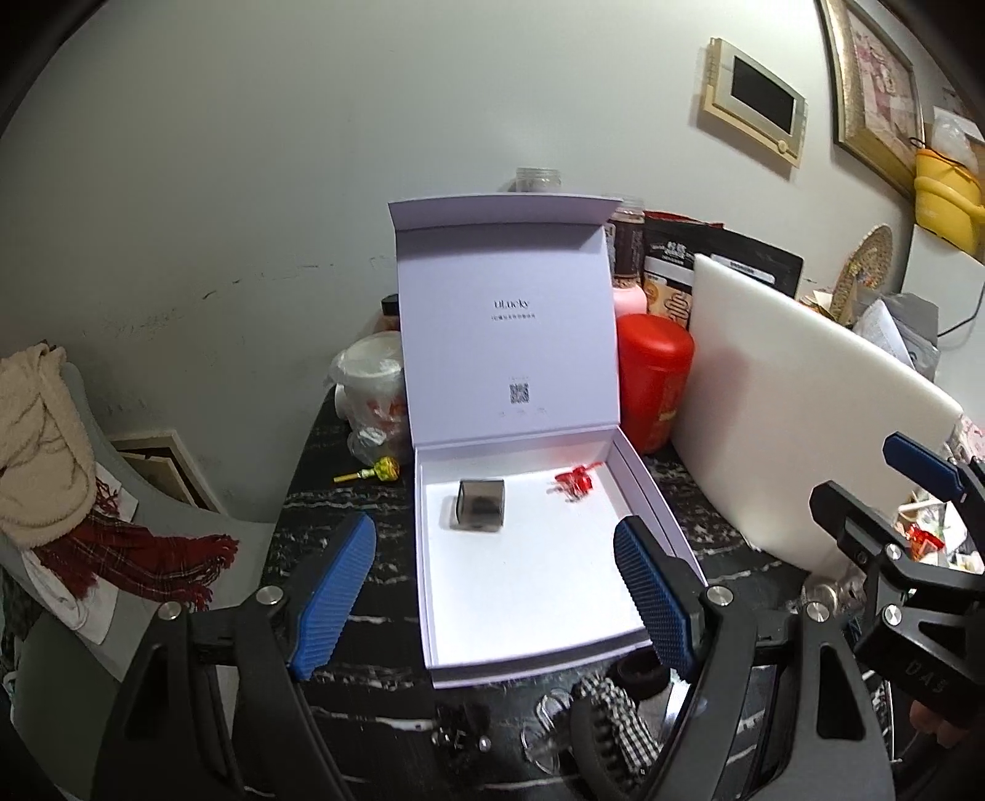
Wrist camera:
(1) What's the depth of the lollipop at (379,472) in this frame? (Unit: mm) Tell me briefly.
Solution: From the lens, the lollipop at (379,472) is about 406mm away.
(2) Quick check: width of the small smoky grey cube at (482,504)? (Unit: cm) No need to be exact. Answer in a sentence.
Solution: The physical width of the small smoky grey cube at (482,504) comes out to 5cm.
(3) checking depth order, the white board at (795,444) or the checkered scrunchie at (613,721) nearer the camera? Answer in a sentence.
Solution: In the comparison between the white board at (795,444) and the checkered scrunchie at (613,721), the closer to the camera is the checkered scrunchie.
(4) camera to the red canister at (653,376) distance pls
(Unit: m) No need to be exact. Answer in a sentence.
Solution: From the lens, the red canister at (653,376) is about 0.37m away.
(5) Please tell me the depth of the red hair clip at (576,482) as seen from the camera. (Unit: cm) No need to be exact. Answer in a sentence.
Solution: The camera is separated from the red hair clip at (576,482) by 39cm.
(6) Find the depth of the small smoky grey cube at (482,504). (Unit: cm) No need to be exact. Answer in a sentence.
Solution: The estimated depth of the small smoky grey cube at (482,504) from the camera is 35cm.
